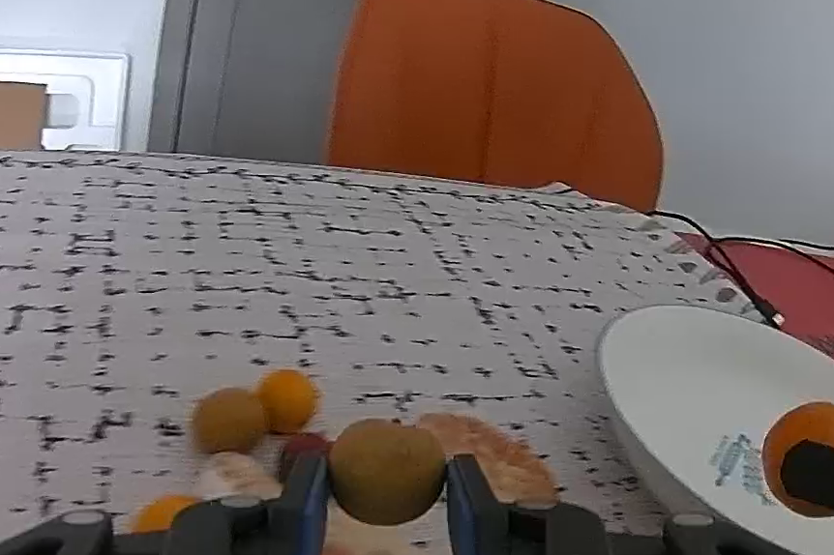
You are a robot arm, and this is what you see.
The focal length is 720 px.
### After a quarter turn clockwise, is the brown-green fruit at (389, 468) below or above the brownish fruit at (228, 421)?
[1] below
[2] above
1

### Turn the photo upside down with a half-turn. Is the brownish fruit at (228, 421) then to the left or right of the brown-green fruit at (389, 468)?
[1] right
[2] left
1

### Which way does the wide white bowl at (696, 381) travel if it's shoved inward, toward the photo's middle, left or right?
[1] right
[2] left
2

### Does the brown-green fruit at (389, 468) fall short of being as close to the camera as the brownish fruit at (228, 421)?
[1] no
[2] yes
1

